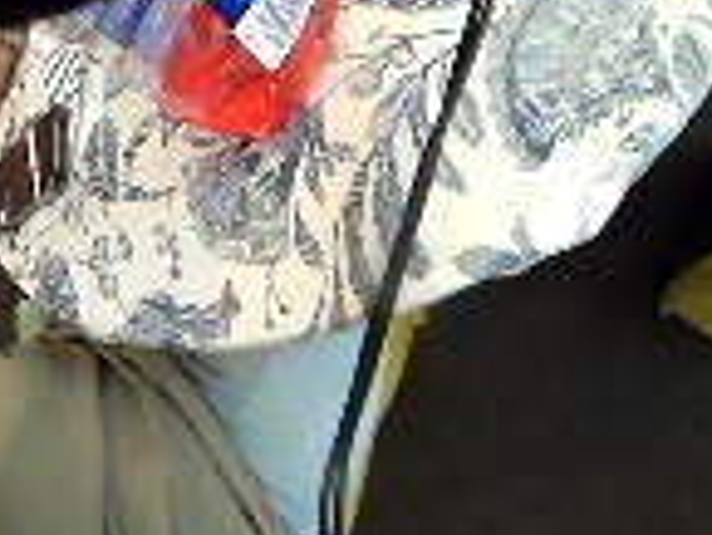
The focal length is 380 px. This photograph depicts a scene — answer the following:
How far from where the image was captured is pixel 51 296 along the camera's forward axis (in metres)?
0.218

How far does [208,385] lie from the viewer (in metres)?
0.322

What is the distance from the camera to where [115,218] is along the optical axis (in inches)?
8.02

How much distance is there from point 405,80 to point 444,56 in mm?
22

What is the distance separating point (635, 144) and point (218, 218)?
194 millimetres

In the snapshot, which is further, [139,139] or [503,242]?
[139,139]

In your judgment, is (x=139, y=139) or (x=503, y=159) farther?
(x=139, y=139)

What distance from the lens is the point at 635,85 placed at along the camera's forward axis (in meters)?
0.129

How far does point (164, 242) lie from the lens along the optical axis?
190 millimetres

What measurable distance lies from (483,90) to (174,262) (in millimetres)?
173

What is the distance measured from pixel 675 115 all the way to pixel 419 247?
129mm

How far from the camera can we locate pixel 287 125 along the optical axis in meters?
0.174

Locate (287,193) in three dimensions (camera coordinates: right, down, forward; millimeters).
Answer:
(-32, -34, 171)

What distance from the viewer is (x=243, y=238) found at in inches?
6.92

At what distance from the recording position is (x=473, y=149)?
0.148m

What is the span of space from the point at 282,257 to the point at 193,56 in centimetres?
9.2

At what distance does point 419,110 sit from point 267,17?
0.076 metres

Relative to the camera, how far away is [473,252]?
144 mm

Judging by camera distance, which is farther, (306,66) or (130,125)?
(130,125)

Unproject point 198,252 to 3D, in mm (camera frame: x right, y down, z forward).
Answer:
(-79, -6, 183)

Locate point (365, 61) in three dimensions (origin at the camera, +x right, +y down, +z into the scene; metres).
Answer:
(0.005, -0.100, 0.167)
